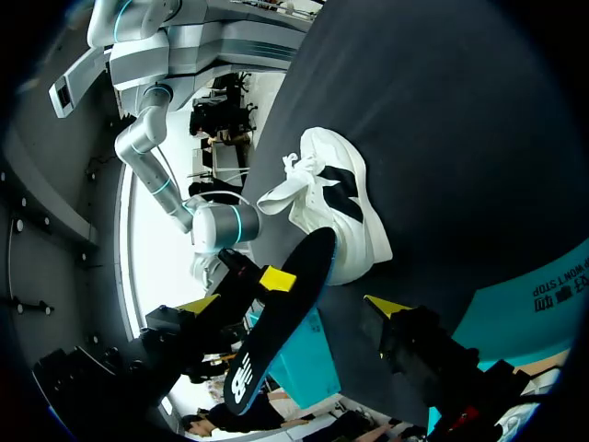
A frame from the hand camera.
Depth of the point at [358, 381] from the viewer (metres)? around 0.358 metres
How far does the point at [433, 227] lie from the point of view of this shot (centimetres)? around 20.5 centimetres
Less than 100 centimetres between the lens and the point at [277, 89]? no
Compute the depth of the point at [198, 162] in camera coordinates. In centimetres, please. around 319.8 centimetres
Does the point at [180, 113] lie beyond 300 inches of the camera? no
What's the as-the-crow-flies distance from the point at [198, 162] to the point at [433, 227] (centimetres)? around 376.3 centimetres
